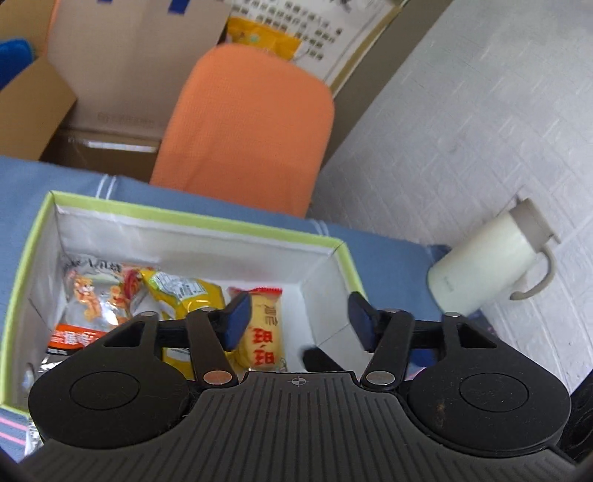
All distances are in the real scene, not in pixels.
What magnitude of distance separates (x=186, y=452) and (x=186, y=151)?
0.569 metres

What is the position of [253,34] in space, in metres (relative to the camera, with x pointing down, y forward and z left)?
(-0.582, 0.655, 0.144)

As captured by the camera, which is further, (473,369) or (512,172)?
(512,172)

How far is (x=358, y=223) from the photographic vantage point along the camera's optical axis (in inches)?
36.16

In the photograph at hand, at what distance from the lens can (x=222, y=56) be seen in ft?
1.473

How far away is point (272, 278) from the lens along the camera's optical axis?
306 mm

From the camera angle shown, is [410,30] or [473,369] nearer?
[473,369]

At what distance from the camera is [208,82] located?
463 mm

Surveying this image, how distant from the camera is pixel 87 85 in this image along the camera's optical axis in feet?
1.388

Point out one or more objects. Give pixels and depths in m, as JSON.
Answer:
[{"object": "yellow snack bag", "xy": [185, 293], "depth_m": 0.188}, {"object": "green-rimmed box", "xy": [193, 218], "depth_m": 0.209}, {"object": "white lidded jug", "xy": [489, 263], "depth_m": 0.401}, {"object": "blue cloth", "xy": [386, 256], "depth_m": 0.487}]

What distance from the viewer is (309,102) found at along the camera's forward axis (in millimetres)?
576

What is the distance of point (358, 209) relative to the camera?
0.930m

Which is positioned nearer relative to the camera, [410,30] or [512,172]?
[512,172]

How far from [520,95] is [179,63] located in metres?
0.814

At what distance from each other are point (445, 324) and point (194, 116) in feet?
1.805

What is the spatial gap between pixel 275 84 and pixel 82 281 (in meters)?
0.520

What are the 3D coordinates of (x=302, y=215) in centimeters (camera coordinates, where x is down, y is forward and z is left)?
(-4.3, 72.8, -0.1)

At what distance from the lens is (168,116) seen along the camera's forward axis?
0.586 m
